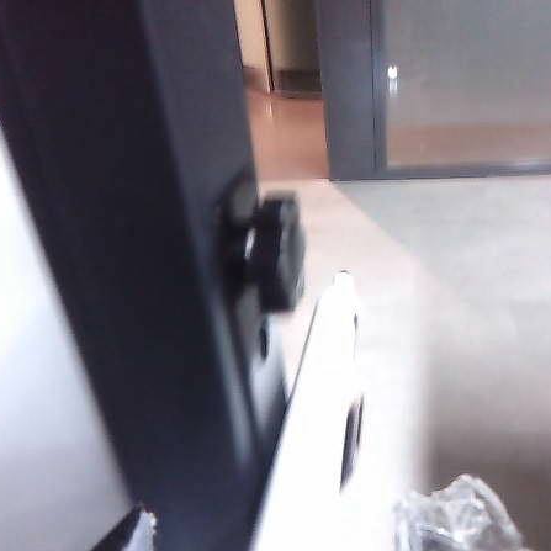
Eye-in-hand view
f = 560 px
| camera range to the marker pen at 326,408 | 13.0 cm |
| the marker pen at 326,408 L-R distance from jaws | 0.8 cm right |
